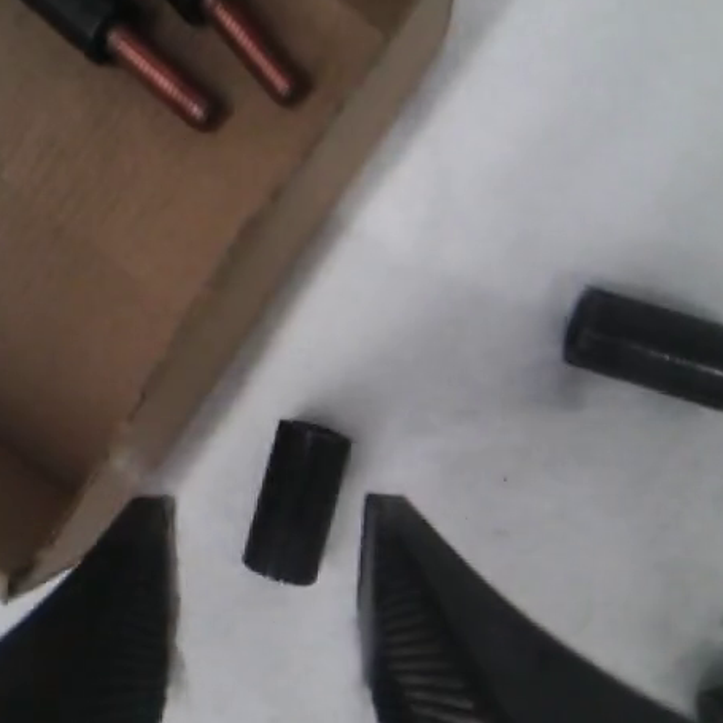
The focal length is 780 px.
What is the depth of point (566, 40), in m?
0.180
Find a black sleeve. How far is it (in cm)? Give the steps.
Location: (297, 501)
Edge pixels: (275, 581), (317, 424)
Apparent span = sqrt((317 - 275)^2 + (581 - 424)^2) = 163 px
Physical span ≈ 3.5 cm
Distance from the camera = focal length * physical span / apparent span = 780 * 3.5 / 163 = 16.7 cm
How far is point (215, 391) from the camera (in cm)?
19.0
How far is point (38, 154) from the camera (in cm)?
19.8
